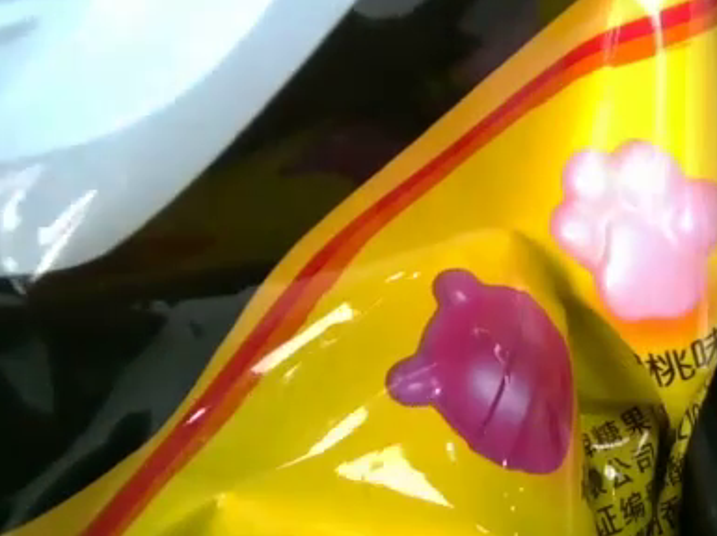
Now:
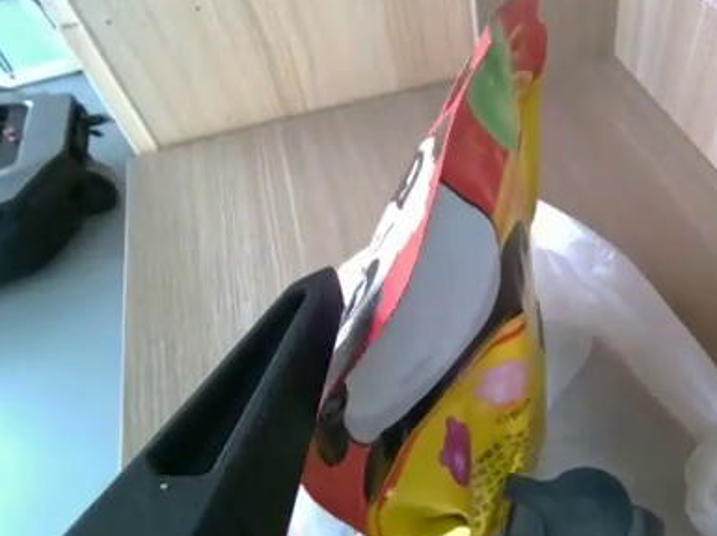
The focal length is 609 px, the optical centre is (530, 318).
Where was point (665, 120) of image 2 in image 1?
out of view
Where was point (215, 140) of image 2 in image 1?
out of view
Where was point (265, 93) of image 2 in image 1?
out of view
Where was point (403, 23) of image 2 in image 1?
out of view
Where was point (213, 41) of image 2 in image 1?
out of view
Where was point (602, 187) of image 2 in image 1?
out of view
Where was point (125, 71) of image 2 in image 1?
out of view
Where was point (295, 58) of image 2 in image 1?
out of view
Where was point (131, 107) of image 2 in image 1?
out of view
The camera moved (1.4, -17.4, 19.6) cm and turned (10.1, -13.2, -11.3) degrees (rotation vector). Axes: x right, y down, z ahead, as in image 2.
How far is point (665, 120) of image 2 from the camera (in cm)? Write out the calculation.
Same point in image 1: out of view, so can't triangulate
Estimated depth ≈ 55.6 cm
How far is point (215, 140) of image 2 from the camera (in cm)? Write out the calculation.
Same point in image 1: out of view, so can't triangulate
Estimated depth ≈ 55.3 cm
